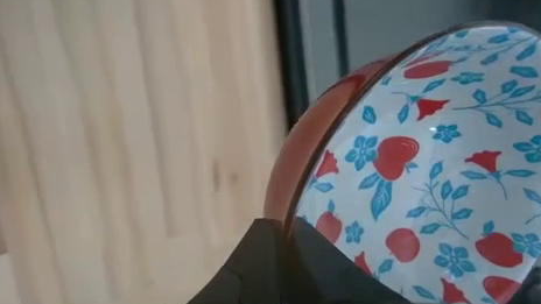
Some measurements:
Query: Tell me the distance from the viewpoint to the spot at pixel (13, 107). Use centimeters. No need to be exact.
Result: 23 cm
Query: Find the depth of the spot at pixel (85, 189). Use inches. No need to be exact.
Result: 10 in
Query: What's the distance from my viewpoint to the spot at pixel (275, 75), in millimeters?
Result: 366 mm
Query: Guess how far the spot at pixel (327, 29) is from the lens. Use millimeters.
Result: 411 mm
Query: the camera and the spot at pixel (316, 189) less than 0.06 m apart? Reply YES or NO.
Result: NO
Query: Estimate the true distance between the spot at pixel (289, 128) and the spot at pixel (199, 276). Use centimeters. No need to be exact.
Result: 16 cm
